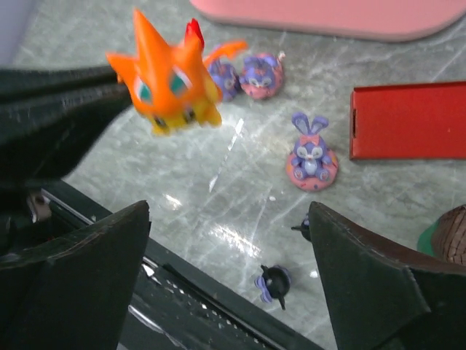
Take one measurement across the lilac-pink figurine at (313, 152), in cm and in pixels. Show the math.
Real span ~ 5.2 cm
Opposite edges: (293, 150), (335, 155)
Apparent span = sqrt((335 - 293)**2 + (155 - 150)**2) = 42 px
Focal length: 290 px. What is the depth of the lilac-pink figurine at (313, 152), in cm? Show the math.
Depth = focal length * real span / apparent span = 290 * 5.2 / 42 = 35.9 cm
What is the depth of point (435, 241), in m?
0.246
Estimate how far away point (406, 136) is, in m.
0.315
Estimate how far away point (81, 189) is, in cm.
47.8
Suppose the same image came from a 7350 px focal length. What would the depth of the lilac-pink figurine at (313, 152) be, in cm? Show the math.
Depth = focal length * real span / apparent span = 7350 * 5.2 / 42 = 910.0 cm
